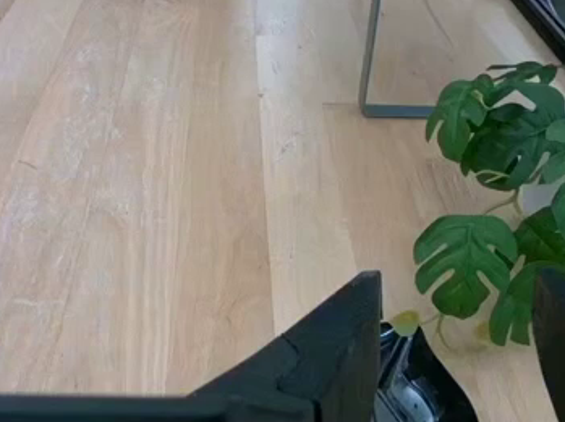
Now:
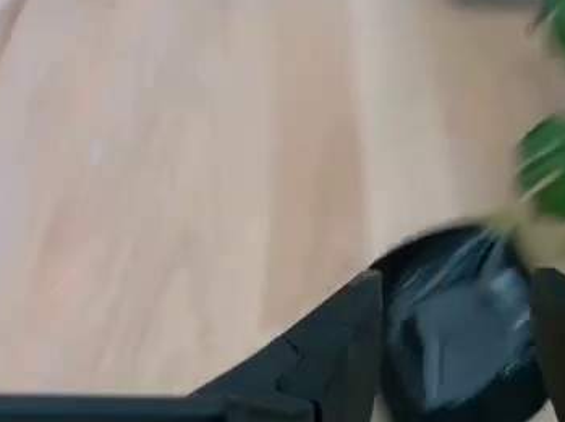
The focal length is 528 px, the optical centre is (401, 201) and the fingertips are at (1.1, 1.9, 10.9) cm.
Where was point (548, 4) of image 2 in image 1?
[436, 115]
